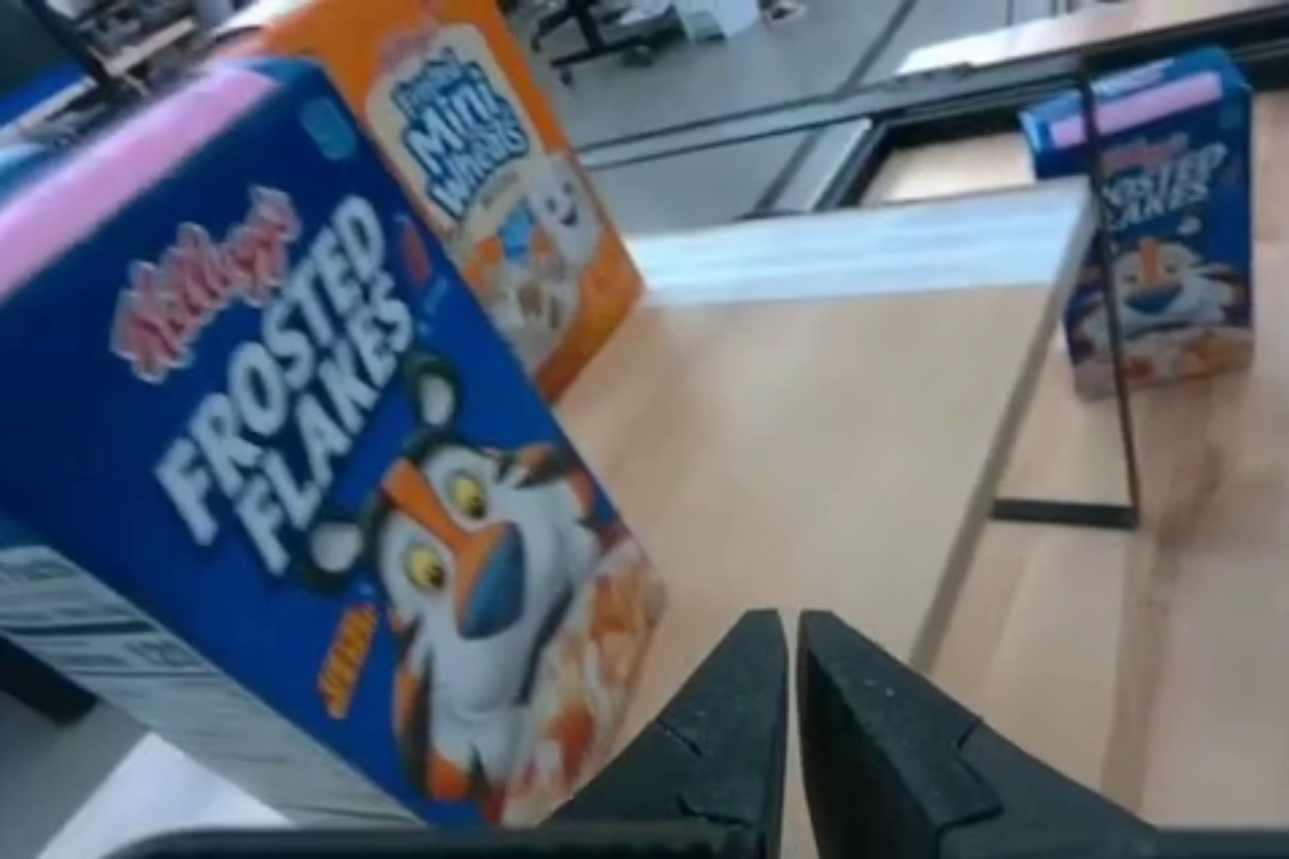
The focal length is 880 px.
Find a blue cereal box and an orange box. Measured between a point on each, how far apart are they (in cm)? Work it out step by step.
Blue cereal box: at (206, 455), depth ~ 10.4 cm
Orange box: at (422, 63), depth ~ 22.5 cm
Offset across the image ~ 10.8 cm
Depth offset = 22.5 - 10.4 = 12.1 cm
Total distance = sqrt(offset across the image**2 + depth offset**2) = sqrt(10.8**2 + 12.1**2) = 16.2 cm
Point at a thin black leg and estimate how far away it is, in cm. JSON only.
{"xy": [1030, 511], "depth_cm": 35.8}
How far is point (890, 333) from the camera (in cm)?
23.0
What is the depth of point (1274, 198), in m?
0.435
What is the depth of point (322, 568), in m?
0.117
